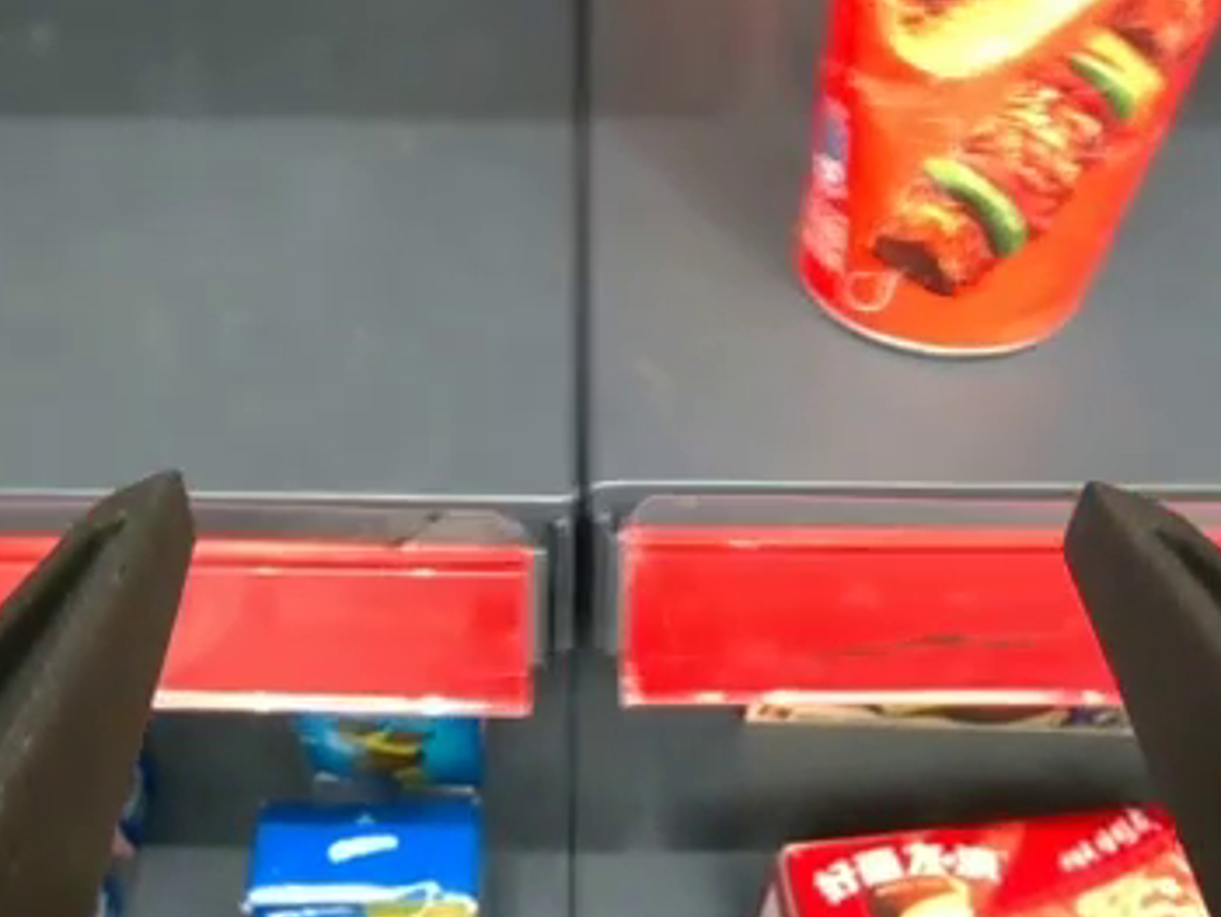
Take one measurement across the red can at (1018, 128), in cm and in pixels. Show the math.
Real size ≈ 6.6 cm
Endpoints: (819, 103), (1158, 146)
Apparent size = √((1158 - 819)² + (146 - 103)²) = 342 px
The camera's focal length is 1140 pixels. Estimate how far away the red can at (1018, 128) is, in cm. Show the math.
Depth = focal length × real size / apparent size = 1140 × 6.6 / 342 = 22.0 cm
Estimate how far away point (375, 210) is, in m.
0.295
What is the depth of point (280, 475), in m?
0.239
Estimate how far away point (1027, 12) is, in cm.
20.1
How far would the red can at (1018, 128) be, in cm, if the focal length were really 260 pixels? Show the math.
Depth = focal length × real size / apparent size = 260 × 6.6 / 342 = 5.0 cm
